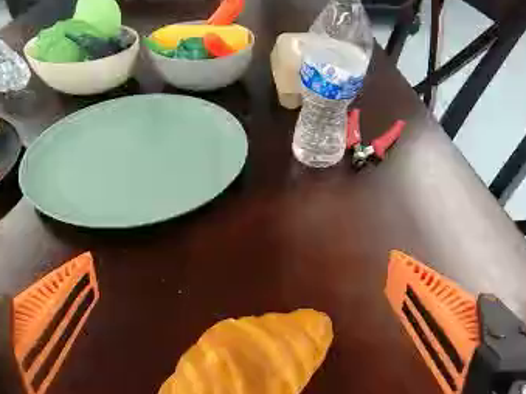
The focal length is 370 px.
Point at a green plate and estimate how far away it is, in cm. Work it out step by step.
Position in the image: (128, 162)
Endpoints: (21, 183), (246, 138)
Size in the image = √((246 − 21)² + (183 − 138)²) = 229 px
Actual size ≈ 24.5 cm
Distance from the camera = focal length × actual size / size in the image = 370 × 24.5 / 229 = 39.6 cm
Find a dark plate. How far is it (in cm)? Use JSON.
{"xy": [0, 151], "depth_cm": 43.9}
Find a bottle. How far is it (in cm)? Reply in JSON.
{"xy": [3, 72], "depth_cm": 53.2}
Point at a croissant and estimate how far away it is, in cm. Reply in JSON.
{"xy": [238, 379], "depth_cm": 21.0}
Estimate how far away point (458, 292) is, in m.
0.142
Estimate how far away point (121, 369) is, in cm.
25.4
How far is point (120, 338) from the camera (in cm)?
27.1
